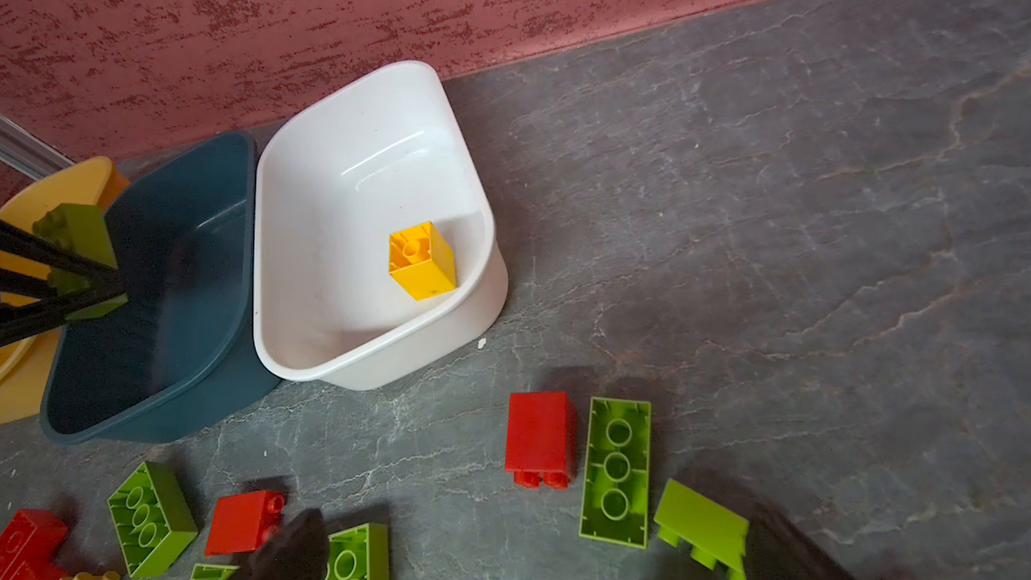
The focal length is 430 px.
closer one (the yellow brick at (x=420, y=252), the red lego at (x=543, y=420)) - the red lego
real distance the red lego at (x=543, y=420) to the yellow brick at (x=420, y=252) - 13.5 cm
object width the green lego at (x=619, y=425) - 3.1 cm
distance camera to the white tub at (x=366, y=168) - 40.2 cm
